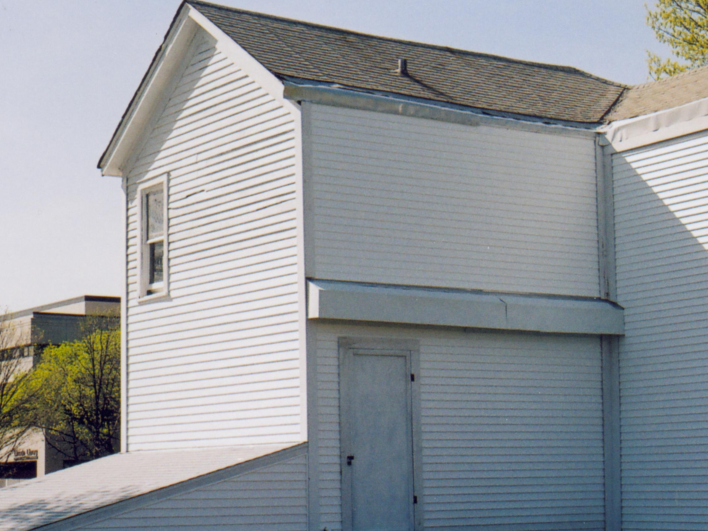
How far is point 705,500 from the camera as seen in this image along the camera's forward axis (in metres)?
15.0

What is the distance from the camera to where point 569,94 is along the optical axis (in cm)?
1896

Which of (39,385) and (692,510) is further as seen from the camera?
(39,385)

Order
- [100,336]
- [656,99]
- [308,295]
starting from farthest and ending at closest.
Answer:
[100,336] → [656,99] → [308,295]

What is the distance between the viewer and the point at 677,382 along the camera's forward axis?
51.6 ft

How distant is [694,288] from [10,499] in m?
9.56

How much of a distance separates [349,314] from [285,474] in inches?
85.1

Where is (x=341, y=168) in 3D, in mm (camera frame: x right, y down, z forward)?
(-163, -1286, 15009)

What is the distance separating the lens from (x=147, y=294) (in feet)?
57.8

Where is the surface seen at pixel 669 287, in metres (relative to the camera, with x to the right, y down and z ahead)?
(4.51, 0.31, 16.07)

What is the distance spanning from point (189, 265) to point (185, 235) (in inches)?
18.4

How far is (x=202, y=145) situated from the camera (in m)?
16.7

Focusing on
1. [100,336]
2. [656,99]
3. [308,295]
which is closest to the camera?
[308,295]

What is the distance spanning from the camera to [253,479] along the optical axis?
535 inches

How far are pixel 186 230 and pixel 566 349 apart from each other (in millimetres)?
5874

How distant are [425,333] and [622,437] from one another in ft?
11.6

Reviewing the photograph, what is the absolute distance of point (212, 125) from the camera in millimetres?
16540

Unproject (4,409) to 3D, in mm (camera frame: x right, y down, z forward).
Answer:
(-11809, 4862, 38233)

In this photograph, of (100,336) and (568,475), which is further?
(100,336)

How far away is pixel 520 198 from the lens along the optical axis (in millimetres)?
16544

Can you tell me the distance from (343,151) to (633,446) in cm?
600

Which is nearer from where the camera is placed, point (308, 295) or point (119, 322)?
point (308, 295)

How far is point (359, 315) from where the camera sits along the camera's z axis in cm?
1443
